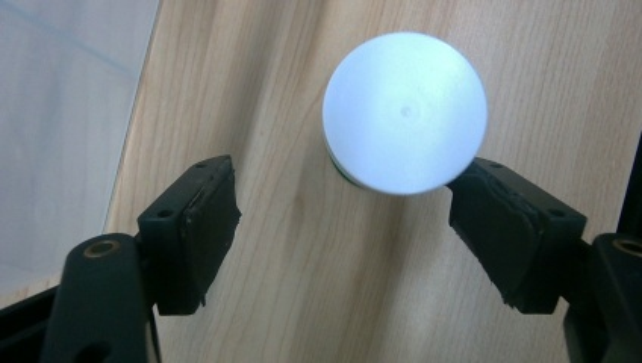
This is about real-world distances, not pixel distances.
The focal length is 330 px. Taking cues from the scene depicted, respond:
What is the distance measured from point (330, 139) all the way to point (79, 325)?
0.06 m

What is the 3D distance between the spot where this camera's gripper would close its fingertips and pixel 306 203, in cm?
2.9

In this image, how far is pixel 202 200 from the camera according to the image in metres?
0.08

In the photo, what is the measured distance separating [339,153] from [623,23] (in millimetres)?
136

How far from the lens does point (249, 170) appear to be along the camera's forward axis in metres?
0.14

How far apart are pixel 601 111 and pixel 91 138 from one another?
0.21 m

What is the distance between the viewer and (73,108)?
140 millimetres

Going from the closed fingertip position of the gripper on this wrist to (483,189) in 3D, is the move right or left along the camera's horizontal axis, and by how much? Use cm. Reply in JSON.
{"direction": "right", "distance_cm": 3.3}

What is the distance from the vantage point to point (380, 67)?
0.08 meters

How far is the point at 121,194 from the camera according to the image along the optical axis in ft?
0.46

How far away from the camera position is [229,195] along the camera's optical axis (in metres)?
0.10

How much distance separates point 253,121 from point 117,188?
0.214 feet

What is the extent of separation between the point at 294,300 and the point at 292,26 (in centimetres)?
11.3

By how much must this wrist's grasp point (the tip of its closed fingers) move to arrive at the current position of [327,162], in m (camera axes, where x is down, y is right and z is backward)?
(-0.010, -0.007, -0.023)

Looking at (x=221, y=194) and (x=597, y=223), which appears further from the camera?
(x=597, y=223)

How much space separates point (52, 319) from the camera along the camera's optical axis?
0.05m

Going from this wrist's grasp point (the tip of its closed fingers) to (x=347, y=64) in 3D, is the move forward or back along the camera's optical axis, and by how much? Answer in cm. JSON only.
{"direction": "back", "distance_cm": 3.3}

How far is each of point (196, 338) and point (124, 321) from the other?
101 millimetres

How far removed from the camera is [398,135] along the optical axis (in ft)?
0.25

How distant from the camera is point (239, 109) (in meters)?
0.14

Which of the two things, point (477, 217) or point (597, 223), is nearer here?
point (477, 217)

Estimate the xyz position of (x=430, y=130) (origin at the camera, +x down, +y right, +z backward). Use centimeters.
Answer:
(-1.2, 2.6, -7.7)

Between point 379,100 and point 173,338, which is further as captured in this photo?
point 173,338

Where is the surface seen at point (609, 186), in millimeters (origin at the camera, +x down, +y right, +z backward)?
(2, 114, -129)

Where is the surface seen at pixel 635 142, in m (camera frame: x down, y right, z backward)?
(-0.015, 0.123, -0.128)
